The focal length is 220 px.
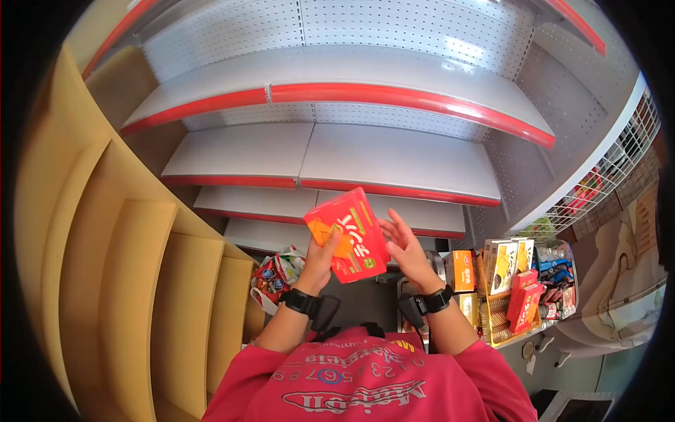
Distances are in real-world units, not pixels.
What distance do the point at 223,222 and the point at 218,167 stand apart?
2.253ft

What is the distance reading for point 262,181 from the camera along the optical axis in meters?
0.677

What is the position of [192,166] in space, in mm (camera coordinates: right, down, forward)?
(-652, -217, 739)

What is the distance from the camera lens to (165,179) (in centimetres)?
70.2

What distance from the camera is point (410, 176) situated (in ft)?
2.128

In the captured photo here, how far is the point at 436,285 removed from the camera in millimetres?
327

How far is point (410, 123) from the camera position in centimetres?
73.4

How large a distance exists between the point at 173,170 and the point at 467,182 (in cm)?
117.3

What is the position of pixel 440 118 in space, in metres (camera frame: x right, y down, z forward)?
(0.357, -0.365, 0.688)

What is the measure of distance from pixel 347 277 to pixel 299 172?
1.325 feet

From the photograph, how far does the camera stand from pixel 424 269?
33.4 centimetres

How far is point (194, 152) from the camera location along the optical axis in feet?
2.551

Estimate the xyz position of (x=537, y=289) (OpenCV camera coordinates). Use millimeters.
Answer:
(552, 210, 403)

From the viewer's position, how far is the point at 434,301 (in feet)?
1.069

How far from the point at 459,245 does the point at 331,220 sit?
42.47 inches

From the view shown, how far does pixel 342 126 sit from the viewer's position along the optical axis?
0.787 meters

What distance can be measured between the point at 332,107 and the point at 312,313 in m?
0.682

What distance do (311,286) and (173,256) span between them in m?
0.606
